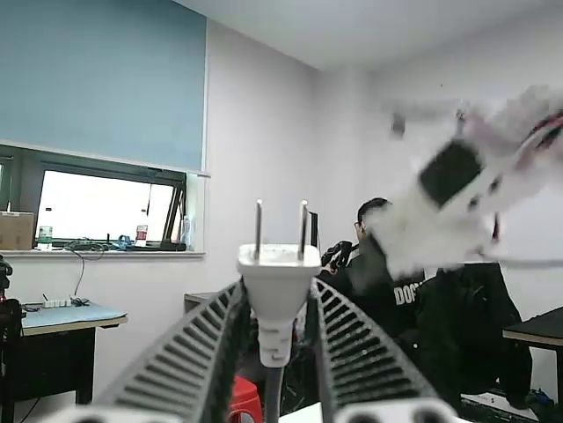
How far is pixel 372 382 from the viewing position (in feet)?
0.276

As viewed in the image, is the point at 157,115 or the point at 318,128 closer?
the point at 157,115

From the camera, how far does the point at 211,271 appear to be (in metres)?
2.393

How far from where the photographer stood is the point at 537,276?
1.943 metres

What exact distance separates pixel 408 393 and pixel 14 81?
2.050 metres

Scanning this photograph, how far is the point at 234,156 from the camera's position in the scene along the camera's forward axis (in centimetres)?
246.9

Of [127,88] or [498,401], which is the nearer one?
[498,401]

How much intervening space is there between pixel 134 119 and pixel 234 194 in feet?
2.424

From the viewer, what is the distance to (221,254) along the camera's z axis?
243.5cm

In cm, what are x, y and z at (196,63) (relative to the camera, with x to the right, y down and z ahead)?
(-48.0, -83.6, 224.2)

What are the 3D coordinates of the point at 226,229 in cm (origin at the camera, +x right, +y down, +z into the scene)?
(-34.3, 10.4, 245.3)

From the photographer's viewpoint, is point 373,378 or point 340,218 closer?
point 373,378

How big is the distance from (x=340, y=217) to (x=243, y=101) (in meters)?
1.040

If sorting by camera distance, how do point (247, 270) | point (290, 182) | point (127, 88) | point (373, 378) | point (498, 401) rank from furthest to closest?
point (290, 182), point (127, 88), point (498, 401), point (247, 270), point (373, 378)

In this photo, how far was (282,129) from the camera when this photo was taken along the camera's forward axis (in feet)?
8.963

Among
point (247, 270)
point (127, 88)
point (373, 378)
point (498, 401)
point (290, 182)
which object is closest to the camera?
point (373, 378)

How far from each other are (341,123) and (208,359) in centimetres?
286.9

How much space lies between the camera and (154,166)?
2.081 metres

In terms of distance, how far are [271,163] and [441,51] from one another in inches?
49.01

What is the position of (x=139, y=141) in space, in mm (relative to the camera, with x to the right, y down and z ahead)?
(-726, -362, 2029)

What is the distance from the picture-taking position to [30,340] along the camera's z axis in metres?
1.487

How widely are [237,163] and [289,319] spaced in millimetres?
2405

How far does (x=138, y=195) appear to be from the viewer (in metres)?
2.157
